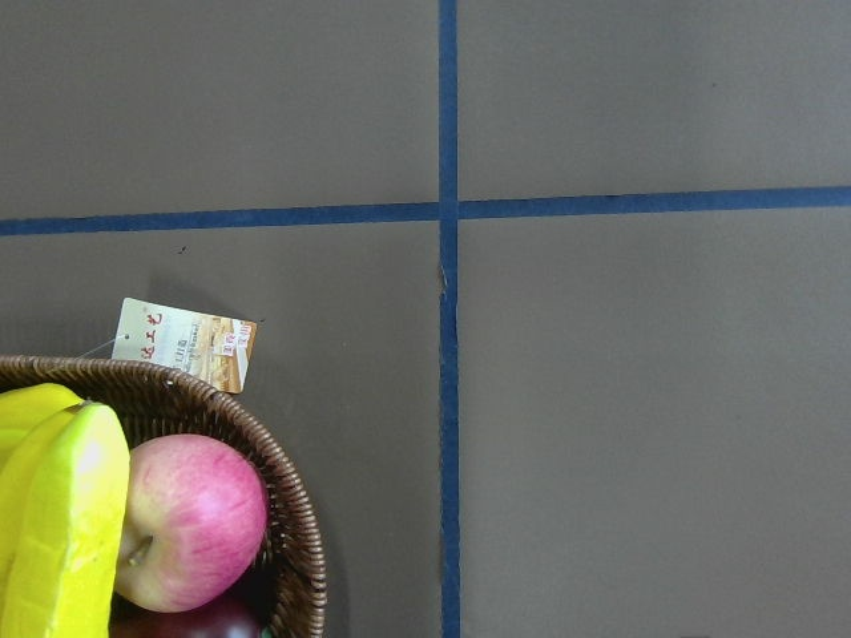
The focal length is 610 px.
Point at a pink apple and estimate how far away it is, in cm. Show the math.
Location: (193, 532)
Edges: (184, 610), (205, 436)
Apparent size = √((205 - 184)² + (610 - 436)²) = 175 px
True size ≈ 8.0 cm
Distance from the camera = focal length · true size / apparent size = 610 · 8.0 / 175 = 27.9 cm
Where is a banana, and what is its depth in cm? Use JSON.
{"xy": [57, 594], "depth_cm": 24.3}
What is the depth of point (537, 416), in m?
0.33
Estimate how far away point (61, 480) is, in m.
0.25
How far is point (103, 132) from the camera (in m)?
0.37
